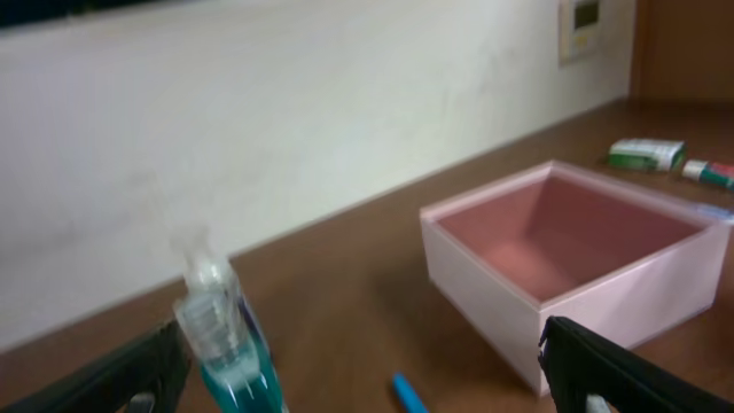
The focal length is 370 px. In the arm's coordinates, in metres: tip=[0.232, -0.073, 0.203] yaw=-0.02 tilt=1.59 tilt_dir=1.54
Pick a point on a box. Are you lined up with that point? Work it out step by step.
Box: pixel (559, 242)
Going straight down, the gripper lands: below the picture
Gap right in the picture: about 0.201 m
Gap up in the picture: about 0.335 m
Picture right, in the arm's axes = (cos(yaw), sin(yaw)) = (cos(-0.02), sin(-0.02)) = (1.000, -0.020)
Picture up, in the arm's axes = (-sin(yaw), cos(yaw)) = (0.020, 1.000)
Move = gap right * picture right + gap up * picture up = 0.201 * (1.000, -0.020) + 0.335 * (0.020, 1.000) = (0.208, 0.331) m
Goal = tip + move = (0.232, -0.073) + (0.208, 0.331) = (0.440, 0.258) m
Distance to move = sqrt(0.208^2 + 0.331^2) = 0.391 m
Lined up (within 0.02 m)? 0.391 >= 0.02, so no
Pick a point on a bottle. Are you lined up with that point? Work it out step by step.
Bottle: pixel (237, 372)
Going straight down, the gripper lands: below the picture
Gap right in the picture: about -0.093 m
Gap up in the picture: about 0.079 m
Picture right, in the arm's axes = (cos(yaw), sin(yaw)) = (cos(-0.02), sin(-0.02)) = (1.000, -0.020)
Picture up, in the arm's axes = (-sin(yaw), cos(yaw)) = (0.020, 1.000)
Move = gap right * picture right + gap up * picture up = -0.093 * (1.000, -0.020) + 0.079 * (0.020, 1.000) = (-0.091, 0.081) m
Goal = tip + move = (0.232, -0.073) + (-0.091, 0.081) = (0.141, 0.008) m
Distance to move = sqrt((-0.091)^2 + 0.081^2) = 0.122 m
Lined up (within 0.02 m)? 0.122 >= 0.02, so no
